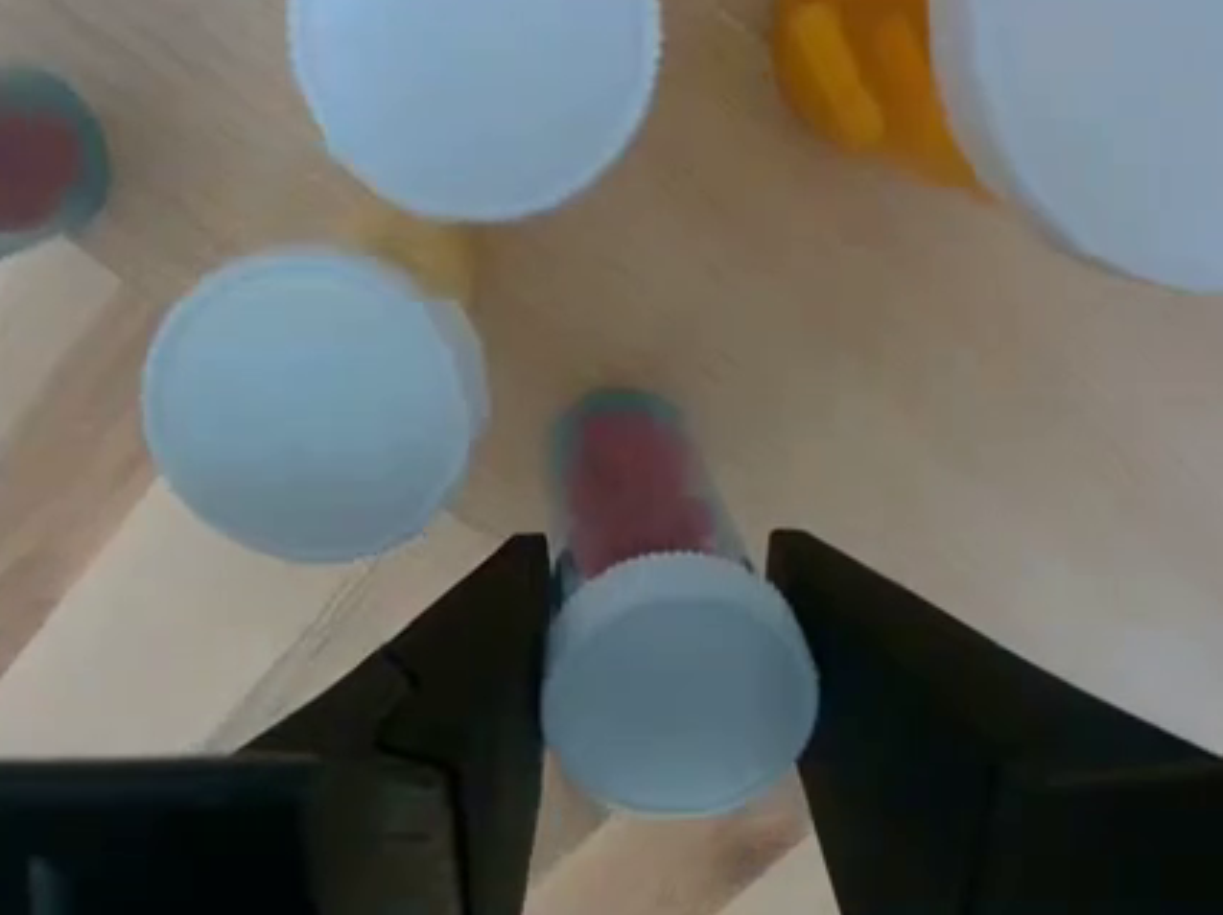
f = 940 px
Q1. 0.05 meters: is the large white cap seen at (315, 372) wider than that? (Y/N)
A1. N

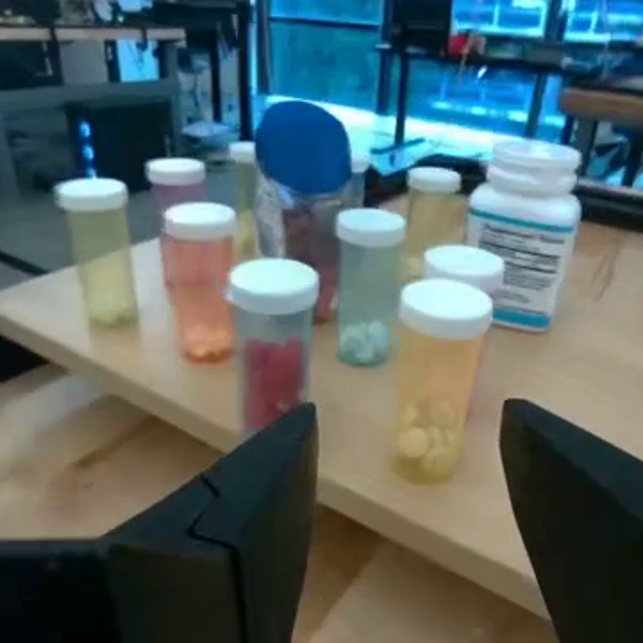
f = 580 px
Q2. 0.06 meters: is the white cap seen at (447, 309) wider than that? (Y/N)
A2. N

